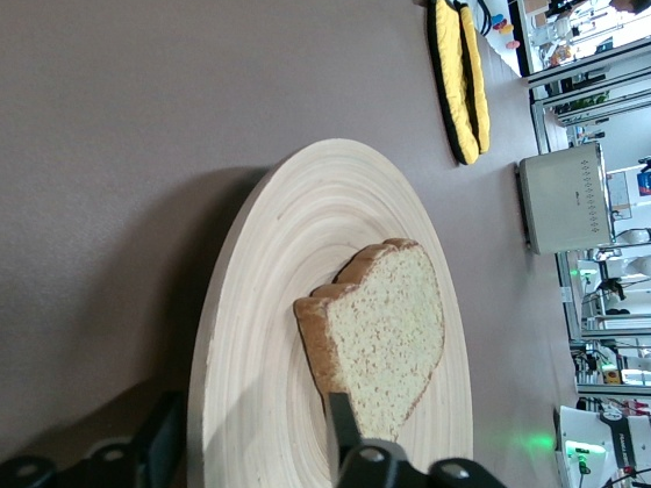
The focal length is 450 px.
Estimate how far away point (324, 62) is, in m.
0.34
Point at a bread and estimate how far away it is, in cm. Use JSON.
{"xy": [390, 331], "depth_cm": 27.8}
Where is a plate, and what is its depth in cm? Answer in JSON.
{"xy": [291, 268], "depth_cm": 22.3}
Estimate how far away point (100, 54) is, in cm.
18.1
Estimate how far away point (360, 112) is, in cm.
38.6
